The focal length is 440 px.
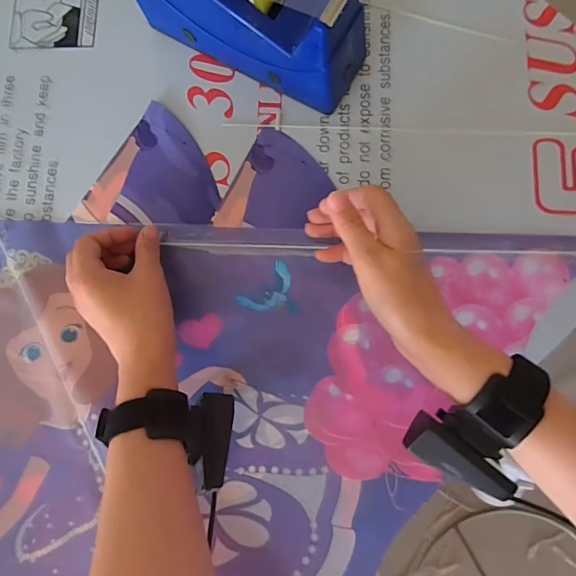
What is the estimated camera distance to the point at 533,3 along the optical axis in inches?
15.11

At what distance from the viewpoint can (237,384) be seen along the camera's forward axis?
15.11 inches

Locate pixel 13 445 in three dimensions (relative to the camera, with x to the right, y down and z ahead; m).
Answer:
(-0.238, 0.136, 0.408)

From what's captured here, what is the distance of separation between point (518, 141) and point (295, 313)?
248 millimetres

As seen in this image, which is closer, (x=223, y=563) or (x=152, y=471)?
(x=152, y=471)

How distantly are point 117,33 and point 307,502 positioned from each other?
1.568 ft

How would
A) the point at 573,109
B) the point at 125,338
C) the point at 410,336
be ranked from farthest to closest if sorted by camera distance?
the point at 573,109 > the point at 125,338 > the point at 410,336

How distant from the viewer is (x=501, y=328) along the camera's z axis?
1.163 feet

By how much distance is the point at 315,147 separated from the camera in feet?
1.305

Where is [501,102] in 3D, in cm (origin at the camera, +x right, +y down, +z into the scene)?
(19.1, -16.6, 37.0)

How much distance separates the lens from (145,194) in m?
0.417

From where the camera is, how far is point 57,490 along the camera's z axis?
397mm

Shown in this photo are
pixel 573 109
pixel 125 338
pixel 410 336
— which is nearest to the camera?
pixel 410 336

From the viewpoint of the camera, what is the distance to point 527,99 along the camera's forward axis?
0.370 metres

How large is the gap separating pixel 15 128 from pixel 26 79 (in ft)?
0.170

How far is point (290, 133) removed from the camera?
1.323 ft

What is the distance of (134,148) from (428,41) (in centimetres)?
29.4

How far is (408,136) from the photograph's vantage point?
1.263ft

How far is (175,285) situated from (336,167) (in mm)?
182

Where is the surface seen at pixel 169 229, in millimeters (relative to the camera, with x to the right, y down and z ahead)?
(-107, -55, 410)

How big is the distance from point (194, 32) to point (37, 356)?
32.5 cm

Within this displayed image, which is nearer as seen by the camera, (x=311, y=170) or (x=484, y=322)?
(x=484, y=322)

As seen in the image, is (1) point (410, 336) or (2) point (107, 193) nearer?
(1) point (410, 336)
